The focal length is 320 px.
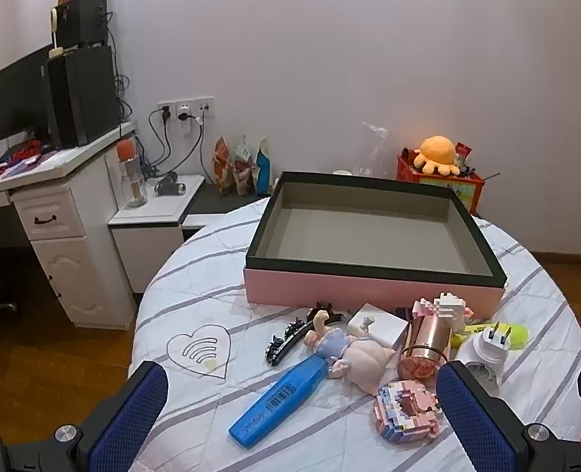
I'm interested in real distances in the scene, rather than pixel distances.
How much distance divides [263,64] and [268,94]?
12.9 centimetres

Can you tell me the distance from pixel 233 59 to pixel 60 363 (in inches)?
56.54

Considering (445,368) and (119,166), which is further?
(119,166)

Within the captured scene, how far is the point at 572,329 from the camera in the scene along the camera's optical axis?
286 millimetres

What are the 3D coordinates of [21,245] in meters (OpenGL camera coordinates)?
(-1.815, -0.006, -1.637)

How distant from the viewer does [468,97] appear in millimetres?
1167

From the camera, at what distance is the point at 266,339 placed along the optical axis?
0.996 ft

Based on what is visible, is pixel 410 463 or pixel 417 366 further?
pixel 417 366

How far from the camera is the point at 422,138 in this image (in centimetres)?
127.7

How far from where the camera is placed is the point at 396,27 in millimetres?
1046

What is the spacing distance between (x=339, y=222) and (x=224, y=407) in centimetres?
32.7

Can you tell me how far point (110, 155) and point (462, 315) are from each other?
1233 millimetres

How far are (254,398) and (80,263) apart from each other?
106.0 centimetres

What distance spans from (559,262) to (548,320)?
196.7 centimetres

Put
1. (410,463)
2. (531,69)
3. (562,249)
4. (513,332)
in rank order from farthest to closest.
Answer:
(562,249) > (531,69) > (513,332) > (410,463)

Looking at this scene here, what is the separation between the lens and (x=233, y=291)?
0.36 metres

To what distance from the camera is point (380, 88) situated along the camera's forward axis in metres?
1.19

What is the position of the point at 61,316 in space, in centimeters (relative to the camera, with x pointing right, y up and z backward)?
(-112.8, -35.9, -126.3)

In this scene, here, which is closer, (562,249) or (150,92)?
(150,92)

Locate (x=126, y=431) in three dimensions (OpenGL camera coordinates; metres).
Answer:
(-0.047, -0.053, -0.070)

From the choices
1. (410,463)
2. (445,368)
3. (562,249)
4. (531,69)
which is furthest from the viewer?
(562,249)

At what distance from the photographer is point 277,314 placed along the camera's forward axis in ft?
1.09

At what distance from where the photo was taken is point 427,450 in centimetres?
19.6
